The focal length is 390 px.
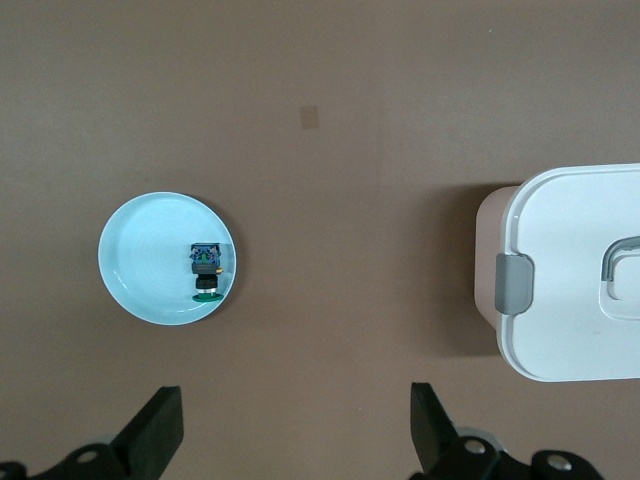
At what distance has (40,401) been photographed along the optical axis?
566 mm

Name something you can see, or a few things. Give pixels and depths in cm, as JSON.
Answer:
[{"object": "box", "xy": [570, 270], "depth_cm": 40.0}, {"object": "component", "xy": [206, 269], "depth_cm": 51.3}]

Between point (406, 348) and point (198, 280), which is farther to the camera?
point (406, 348)

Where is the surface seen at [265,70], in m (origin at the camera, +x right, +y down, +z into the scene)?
(-0.075, -0.227, 0.503)

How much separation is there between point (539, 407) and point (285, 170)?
1.733ft

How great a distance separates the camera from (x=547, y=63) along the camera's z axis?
1.686ft

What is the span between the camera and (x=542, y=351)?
1.356ft

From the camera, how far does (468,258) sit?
21.80 inches

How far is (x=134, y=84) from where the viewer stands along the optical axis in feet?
1.642

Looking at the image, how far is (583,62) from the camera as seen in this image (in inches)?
20.29

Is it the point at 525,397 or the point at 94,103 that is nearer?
the point at 94,103

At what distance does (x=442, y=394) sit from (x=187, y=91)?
0.565 m

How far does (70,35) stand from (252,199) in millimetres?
306

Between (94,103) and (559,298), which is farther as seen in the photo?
(94,103)

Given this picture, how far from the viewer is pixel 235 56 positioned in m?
0.499

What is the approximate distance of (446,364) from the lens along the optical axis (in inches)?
22.79

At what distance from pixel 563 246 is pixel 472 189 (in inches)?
6.58

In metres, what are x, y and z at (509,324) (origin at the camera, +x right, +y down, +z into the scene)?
(0.198, 0.085, 0.410)
